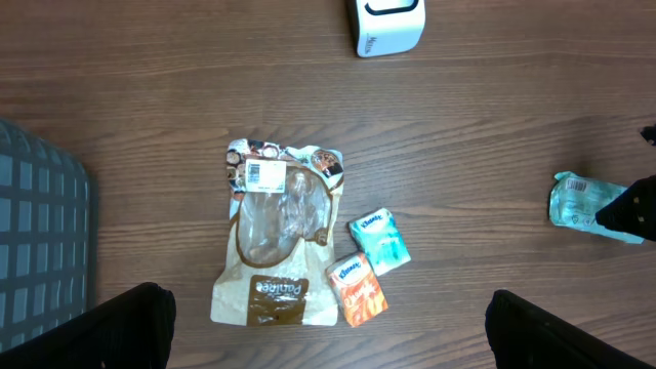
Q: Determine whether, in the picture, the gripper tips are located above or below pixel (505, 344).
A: The gripper tips appear above pixel (505, 344) in the picture.
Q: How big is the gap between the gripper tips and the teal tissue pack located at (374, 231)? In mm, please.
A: It measures 323 mm.
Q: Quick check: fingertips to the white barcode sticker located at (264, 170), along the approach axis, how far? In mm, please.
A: Approx. 305 mm.
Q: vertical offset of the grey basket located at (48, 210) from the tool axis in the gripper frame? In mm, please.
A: You'd move 86 mm down.
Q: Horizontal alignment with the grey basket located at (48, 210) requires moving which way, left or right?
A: Left, that's it.
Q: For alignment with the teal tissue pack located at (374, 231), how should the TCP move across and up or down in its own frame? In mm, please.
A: Shift 55 mm right and 160 mm down.
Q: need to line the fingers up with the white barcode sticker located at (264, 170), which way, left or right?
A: My answer: left.
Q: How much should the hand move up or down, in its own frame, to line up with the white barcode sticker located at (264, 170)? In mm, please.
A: The gripper should go 92 mm down.
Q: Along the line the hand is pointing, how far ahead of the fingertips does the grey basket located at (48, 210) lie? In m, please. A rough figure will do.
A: Looks like 0.20 m.
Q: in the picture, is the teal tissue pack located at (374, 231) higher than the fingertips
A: Yes.
